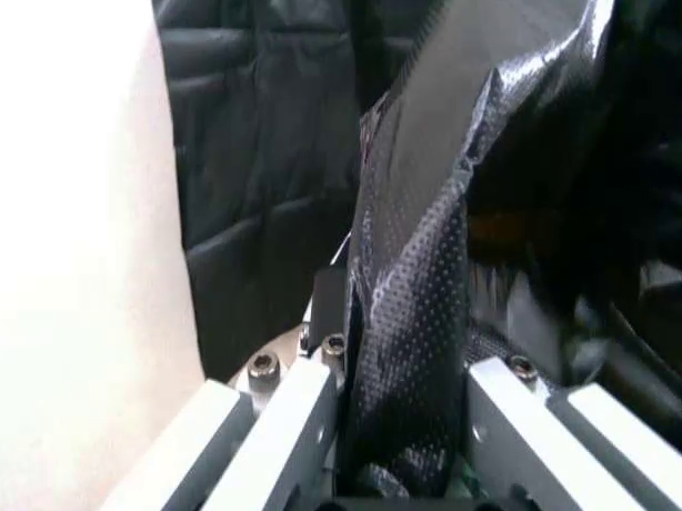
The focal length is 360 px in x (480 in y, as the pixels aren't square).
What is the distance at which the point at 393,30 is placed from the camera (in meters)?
0.33

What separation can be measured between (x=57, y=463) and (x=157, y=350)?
133 mm

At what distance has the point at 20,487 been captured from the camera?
35.1 centimetres

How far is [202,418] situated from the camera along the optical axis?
2.87 inches

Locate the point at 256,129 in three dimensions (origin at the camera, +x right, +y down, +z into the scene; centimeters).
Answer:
(-7.6, -8.5, 32.3)

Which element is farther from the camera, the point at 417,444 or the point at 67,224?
the point at 67,224

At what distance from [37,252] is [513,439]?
0.38 metres

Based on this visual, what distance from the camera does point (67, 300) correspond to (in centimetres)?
32.2

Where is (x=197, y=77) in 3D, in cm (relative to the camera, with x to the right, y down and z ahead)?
(-10.7, -9.9, 26.5)

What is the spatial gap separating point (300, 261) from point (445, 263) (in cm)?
32.3

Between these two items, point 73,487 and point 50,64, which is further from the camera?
point 73,487

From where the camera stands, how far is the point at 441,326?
81mm

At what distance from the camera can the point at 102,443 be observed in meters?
0.37

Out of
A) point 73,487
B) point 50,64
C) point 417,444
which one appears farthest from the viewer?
point 73,487

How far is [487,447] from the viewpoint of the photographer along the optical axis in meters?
0.08

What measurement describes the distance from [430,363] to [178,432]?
0.05m

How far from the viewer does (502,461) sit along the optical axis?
0.07 m
